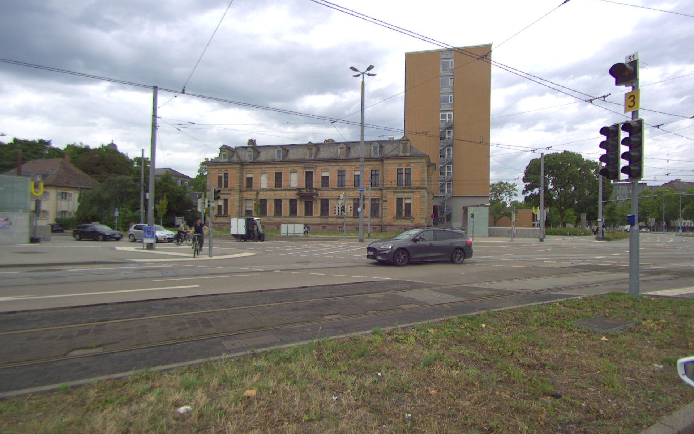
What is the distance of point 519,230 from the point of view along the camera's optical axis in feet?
173

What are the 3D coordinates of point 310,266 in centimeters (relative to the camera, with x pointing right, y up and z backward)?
(-134, -154, -1214)

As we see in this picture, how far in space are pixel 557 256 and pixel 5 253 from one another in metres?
23.9

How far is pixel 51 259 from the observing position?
13060 millimetres

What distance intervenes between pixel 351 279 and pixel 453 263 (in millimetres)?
6048

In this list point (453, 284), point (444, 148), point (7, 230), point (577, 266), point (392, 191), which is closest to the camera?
point (453, 284)

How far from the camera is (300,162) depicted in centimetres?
5563

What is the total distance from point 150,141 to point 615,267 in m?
23.0

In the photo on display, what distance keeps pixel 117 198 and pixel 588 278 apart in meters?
66.4

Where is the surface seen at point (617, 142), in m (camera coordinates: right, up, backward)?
(5.32, 1.48, -7.08)

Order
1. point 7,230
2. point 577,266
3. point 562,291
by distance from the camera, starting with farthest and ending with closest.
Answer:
1. point 7,230
2. point 577,266
3. point 562,291

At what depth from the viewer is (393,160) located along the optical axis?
51.4 m

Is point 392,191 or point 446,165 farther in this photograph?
point 446,165

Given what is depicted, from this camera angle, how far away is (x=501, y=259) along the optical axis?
611 inches

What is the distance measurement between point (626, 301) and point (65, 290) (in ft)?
36.8

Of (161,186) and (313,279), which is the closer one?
(313,279)

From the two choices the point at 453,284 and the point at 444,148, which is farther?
the point at 444,148

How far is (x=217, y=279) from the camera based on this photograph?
30.0ft

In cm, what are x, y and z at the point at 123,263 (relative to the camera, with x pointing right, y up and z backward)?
(-794, -150, -1251)

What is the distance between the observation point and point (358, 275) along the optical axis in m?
10.1

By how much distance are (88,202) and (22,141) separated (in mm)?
32345

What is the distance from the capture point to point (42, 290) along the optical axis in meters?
7.51

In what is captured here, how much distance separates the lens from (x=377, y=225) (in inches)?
2070
